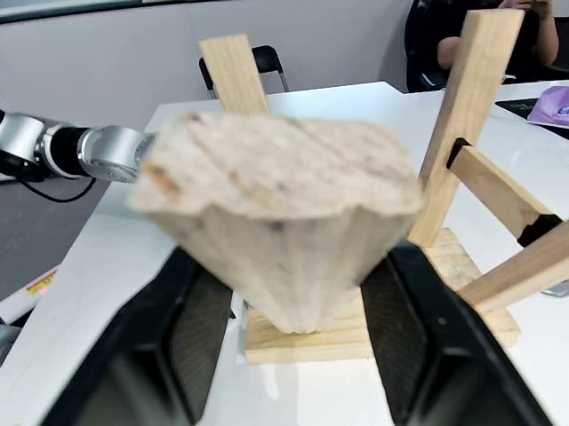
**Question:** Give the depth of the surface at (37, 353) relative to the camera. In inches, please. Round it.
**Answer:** approximately 11 in

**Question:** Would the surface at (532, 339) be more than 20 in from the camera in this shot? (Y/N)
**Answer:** N

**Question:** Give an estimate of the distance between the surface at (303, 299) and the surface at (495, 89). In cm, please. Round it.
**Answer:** approximately 23 cm

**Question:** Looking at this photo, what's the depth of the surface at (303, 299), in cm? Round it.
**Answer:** approximately 9 cm

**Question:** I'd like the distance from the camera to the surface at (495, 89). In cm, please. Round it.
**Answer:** approximately 20 cm

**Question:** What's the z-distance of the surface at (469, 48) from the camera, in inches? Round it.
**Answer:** approximately 7 in

